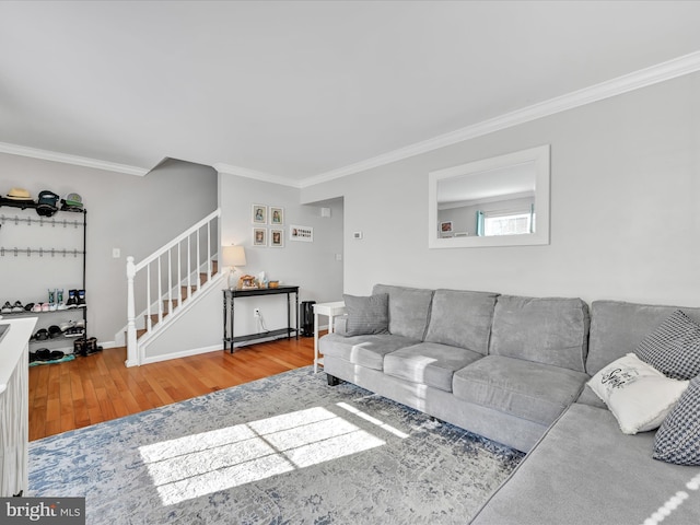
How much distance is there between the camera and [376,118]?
9.39 ft

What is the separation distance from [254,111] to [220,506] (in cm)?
269

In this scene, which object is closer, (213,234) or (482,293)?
(482,293)

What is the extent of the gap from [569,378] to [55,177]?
5469mm

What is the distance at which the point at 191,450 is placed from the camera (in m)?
2.03

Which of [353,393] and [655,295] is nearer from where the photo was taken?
[655,295]

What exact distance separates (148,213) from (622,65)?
5.27 metres

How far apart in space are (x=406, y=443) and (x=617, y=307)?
1.61 metres

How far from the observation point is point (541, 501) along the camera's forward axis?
994 millimetres

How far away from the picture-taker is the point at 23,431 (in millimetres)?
1370

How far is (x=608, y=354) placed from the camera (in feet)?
6.72

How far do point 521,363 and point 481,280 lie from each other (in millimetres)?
941

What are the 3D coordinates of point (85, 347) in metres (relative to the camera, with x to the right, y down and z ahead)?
(-3.17, 1.02, 3.95)

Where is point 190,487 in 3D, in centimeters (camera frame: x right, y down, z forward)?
(-82, 116, 170)

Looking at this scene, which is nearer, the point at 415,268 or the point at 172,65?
the point at 172,65

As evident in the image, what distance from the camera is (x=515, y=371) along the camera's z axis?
2070mm

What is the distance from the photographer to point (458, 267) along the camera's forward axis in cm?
318

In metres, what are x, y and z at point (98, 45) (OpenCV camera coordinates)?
(-1.44, -1.24, 1.89)

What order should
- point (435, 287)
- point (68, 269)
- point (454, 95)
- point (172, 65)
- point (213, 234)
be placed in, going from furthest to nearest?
point (213, 234) → point (68, 269) → point (435, 287) → point (454, 95) → point (172, 65)

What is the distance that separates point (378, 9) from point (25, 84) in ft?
8.23

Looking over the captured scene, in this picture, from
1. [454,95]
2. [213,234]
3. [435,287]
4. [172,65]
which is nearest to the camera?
[172,65]

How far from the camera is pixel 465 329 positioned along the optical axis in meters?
2.70

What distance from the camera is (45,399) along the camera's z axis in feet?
8.98
